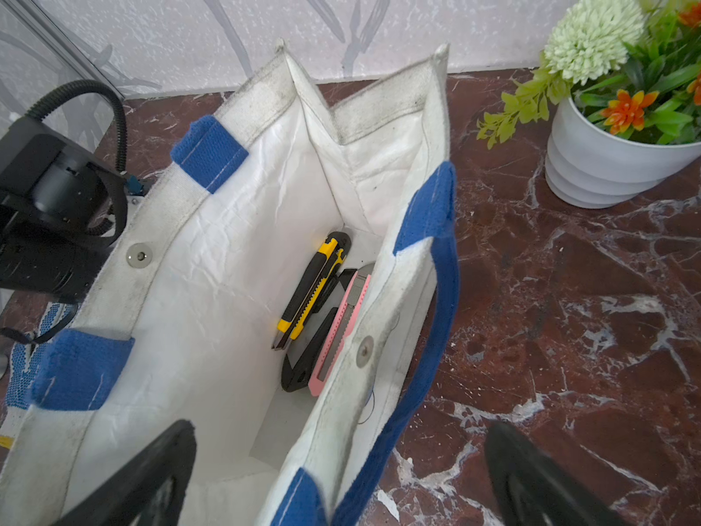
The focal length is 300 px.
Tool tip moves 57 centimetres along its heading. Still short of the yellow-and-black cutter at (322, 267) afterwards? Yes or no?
no
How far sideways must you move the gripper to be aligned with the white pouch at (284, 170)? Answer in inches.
1.8 left
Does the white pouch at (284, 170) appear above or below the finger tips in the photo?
above
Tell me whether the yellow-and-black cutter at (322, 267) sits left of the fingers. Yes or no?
yes
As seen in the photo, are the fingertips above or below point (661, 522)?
above
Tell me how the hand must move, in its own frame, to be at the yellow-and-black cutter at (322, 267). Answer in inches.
0.8 left, 3.0 down, 10.2 forward
